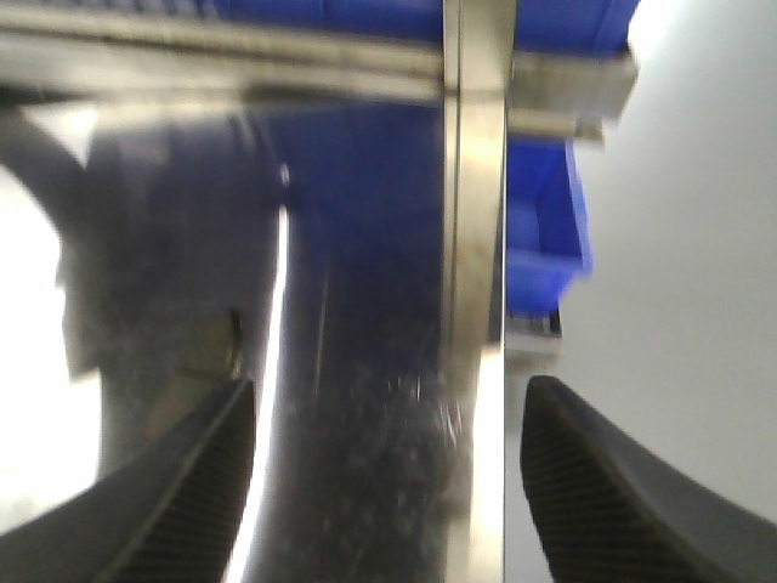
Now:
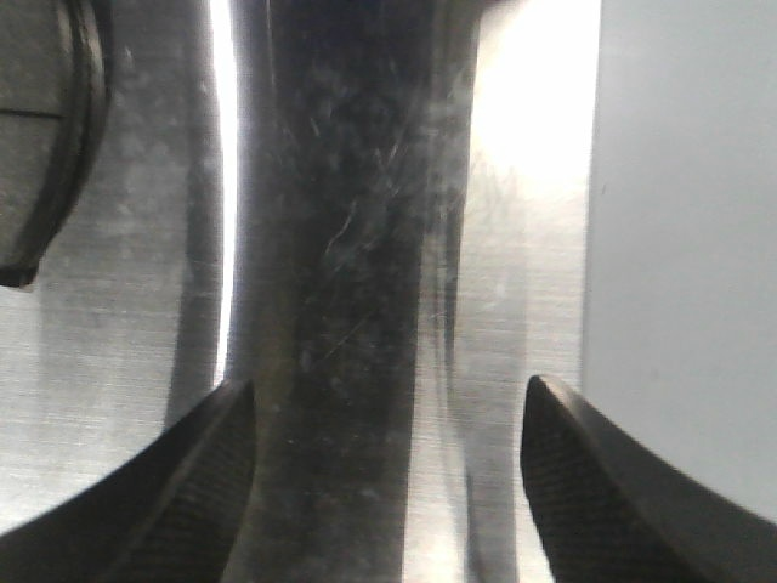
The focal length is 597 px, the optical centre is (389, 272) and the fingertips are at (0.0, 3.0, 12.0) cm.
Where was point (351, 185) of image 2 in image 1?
[368, 422]
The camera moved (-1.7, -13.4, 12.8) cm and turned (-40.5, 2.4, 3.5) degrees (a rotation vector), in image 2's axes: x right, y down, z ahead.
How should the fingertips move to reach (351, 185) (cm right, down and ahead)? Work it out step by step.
Same point in image 1: (368, 422)
Lens distortion: small
With the camera's turn undone = (368, 422) rotated by (40.5, -2.4, -3.5) degrees = (335, -22)
Disparity in y = -22 - 185 = -207 px
Pixels from centre = -22 - 272 = -294 px
Depth = (focal length · move down - pixels from centre · move ahead) / disparity = (597 · (-13.4) - (-294) · 12.8) / (-207) = (-7999.8 - (-3763.2)) / (-207) = -4236.6 / (-207) = 20.5 cm
Right of the camera = (x - centre x) · depth / focal length = (351 - 389) · 20.5 / 597 = -1.3 cm
Down from the camera = (y - centre y) · depth / focal length = (185 - 272) · 20.5 / 597 = -3.0 cm
From the fingertips = (right, down, depth) - fingertips = (-1.3, -3.0, 20.5) - (0.0, 3.0, 12.0) = (-1.3, -6.0, 8.5) cm
Would the fingertips close on that exact spot? no
